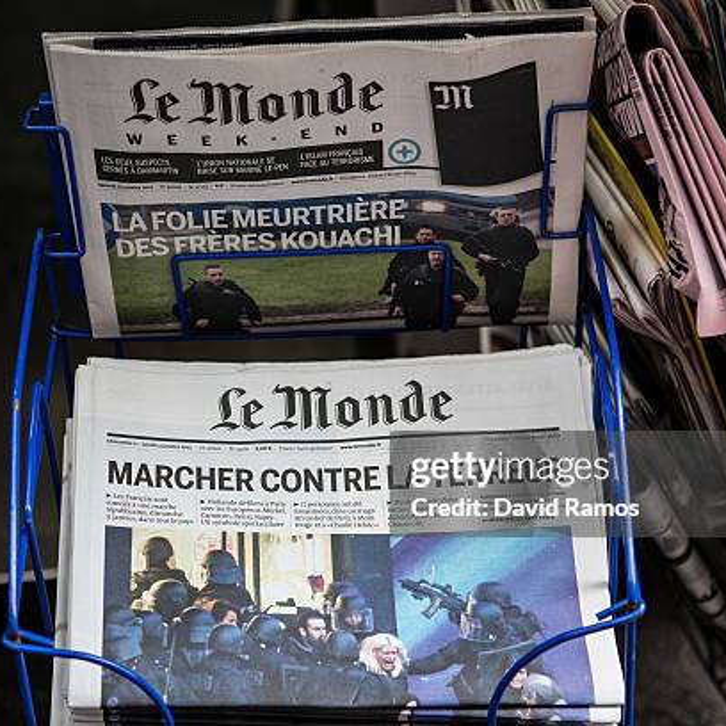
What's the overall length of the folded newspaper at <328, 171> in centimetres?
31cm
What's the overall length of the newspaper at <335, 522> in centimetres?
32cm
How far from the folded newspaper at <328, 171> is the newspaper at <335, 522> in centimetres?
22cm
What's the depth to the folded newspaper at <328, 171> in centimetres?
136cm
